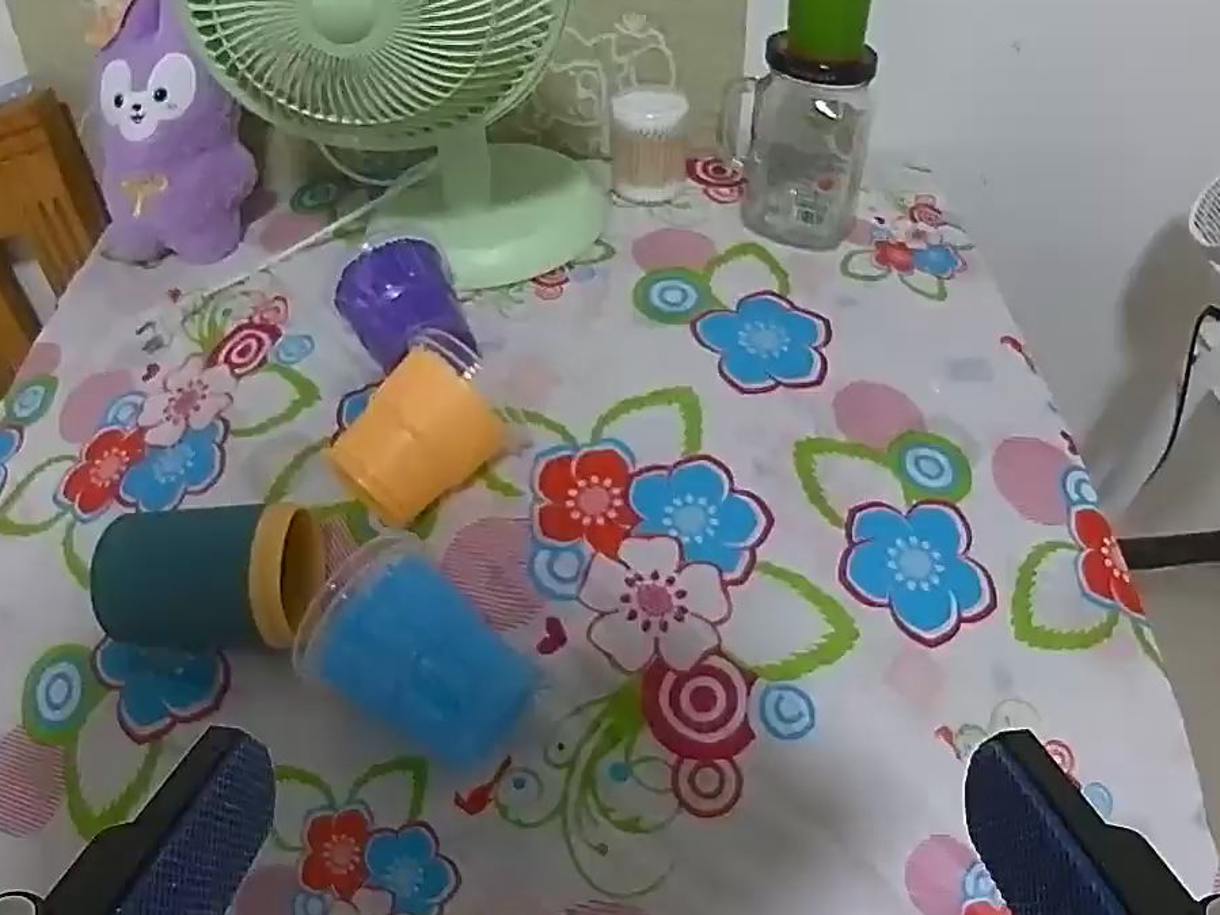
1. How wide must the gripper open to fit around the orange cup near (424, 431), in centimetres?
Approximately 7.7 centimetres.
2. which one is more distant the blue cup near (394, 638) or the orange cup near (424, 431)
My answer is the orange cup.
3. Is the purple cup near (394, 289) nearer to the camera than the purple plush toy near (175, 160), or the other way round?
The purple cup is closer to the camera.
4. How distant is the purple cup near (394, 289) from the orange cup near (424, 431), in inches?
It comes to 4.4 inches.
